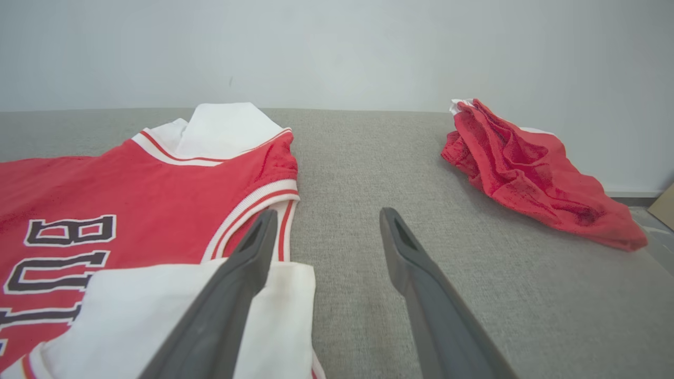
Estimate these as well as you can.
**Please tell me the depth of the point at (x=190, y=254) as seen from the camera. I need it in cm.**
17.3 centimeters.

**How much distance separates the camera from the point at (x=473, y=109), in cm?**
26.6 centimeters.

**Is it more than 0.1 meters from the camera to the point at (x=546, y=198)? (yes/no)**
Yes.

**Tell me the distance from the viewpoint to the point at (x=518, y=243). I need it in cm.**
20.7 centimeters.

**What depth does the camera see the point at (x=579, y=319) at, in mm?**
164 millimeters.

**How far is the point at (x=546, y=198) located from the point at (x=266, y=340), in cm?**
23.8 centimeters.

